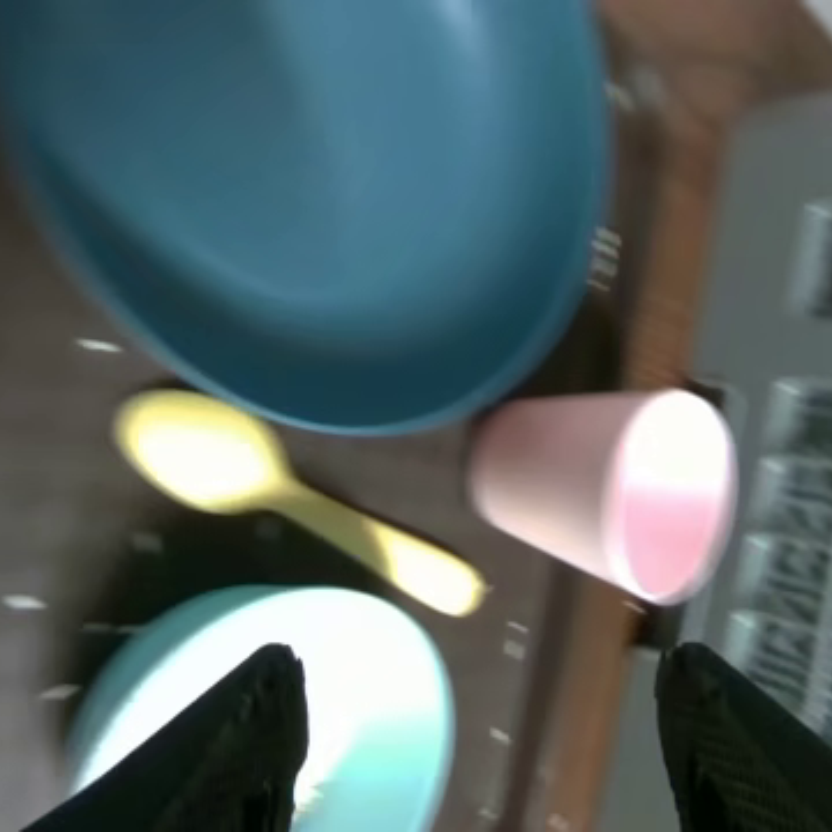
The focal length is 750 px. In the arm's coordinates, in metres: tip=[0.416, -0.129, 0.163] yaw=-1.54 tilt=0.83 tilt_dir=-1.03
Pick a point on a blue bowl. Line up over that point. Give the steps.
Blue bowl: pixel (315, 169)
Spot straight below the gripper: (74, 491)
Gap right in the picture: about 0.078 m
Gap up in the picture: about 0.103 m
Picture right, in the arm's axes = (cos(yaw), sin(yaw)) = (cos(-1.54), sin(-1.54)) = (0.031, -1.000)
Picture up, in the arm's axes = (-sin(yaw), cos(yaw)) = (1.000, 0.031)
Move = gap right * picture right + gap up * picture up = 0.078 * (0.031, -1.000) + 0.103 * (1.000, 0.031) = (0.105, -0.075) m
Goal = tip + move = (0.416, -0.129) + (0.105, -0.075) = (0.521, -0.204) m
Length of the move = sqrt(0.105^2 + (-0.075)^2) = 0.129 m
Lined up before the move (within 0.02 m)? 0.129 >= 0.02, so no
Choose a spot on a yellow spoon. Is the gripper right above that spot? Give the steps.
Yellow spoon: pixel (202, 447)
Spot straight below the gripper: (74, 491)
Gap right in the picture: about 0.034 m
Gap up in the picture: about 0.011 m
Picture right, in the arm's axes = (cos(yaw), sin(yaw)) = (cos(-1.54), sin(-1.54)) = (0.031, -1.000)
Picture up, in the arm's axes = (-sin(yaw), cos(yaw)) = (1.000, 0.031)
Move = gap right * picture right + gap up * picture up = 0.034 * (0.031, -1.000) + 0.011 * (1.000, 0.031) = (0.012, -0.034) m
Goal = tip + move = (0.416, -0.129) + (0.012, -0.034) = (0.428, -0.163) m
Length of the move = sqrt(0.012^2 + (-0.034)^2) = 0.036 m
Lined up (within 0.02 m)? 0.036 >= 0.02, so no
